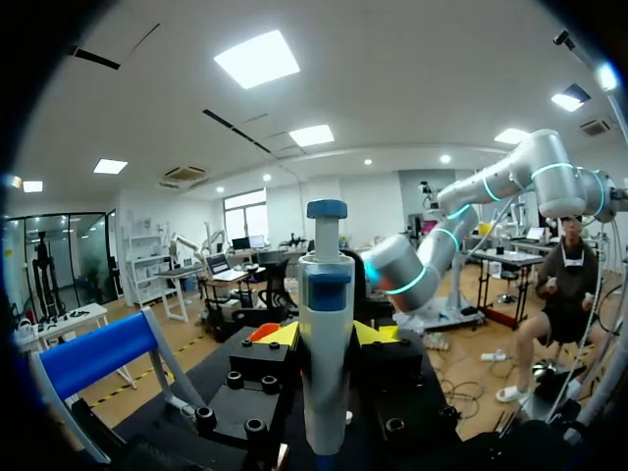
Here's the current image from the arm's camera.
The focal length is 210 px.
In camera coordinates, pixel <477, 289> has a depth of 267.2 cm.
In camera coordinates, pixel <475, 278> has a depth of 322.7 cm.
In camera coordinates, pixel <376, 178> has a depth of 515.4 cm.
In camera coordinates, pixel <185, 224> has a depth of 465.6 cm.
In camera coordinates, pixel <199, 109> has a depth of 161.5 cm.
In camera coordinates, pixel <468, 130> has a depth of 246.3 cm.
